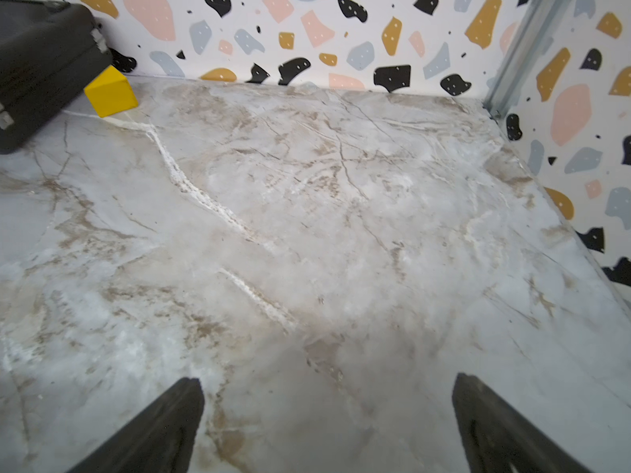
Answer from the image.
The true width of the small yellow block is 4.2cm.
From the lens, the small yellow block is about 29.0cm away.
